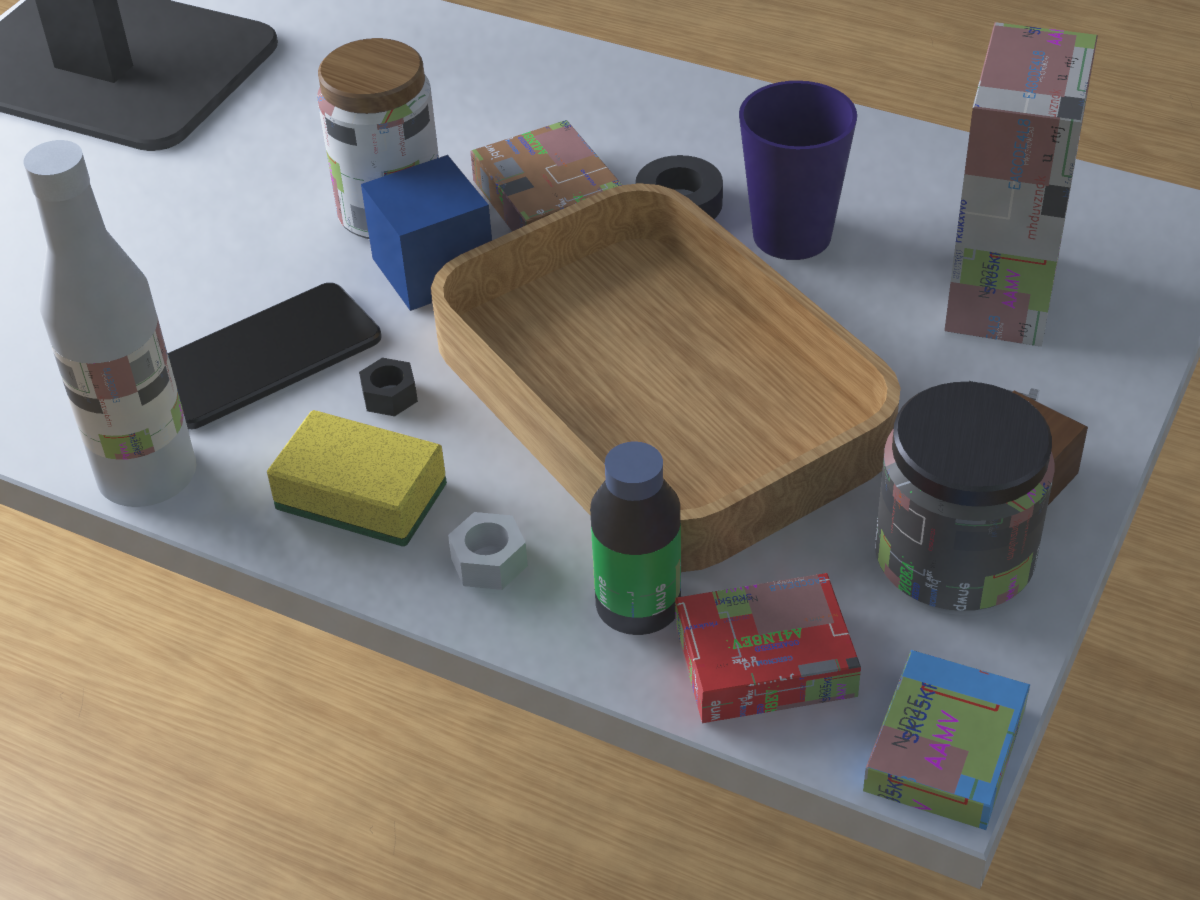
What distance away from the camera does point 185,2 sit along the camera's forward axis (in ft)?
4.905

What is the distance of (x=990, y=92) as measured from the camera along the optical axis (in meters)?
1.073

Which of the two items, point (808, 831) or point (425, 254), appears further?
point (808, 831)

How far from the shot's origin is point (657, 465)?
95.6cm

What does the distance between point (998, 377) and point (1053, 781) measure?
72.4 centimetres

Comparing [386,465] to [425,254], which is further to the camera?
[425,254]

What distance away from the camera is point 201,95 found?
138.4 centimetres

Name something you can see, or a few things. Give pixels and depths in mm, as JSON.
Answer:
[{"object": "box", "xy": [766, 647], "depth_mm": 977}, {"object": "bottle", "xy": [636, 542], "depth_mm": 967}]

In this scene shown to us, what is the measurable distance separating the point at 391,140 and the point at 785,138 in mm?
260

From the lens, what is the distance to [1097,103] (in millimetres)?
2521

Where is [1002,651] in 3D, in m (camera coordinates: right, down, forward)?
(0.216, 0.108, 1.003)

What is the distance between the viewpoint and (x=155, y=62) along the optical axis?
55.80 inches

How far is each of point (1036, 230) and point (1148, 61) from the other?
63.40 inches

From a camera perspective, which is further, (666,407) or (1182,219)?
(1182,219)

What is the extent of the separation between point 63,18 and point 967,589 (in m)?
0.803

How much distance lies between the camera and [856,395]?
1134mm

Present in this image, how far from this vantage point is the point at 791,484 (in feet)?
3.445

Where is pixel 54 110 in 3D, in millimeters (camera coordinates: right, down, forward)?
(-402, -250, 1377)
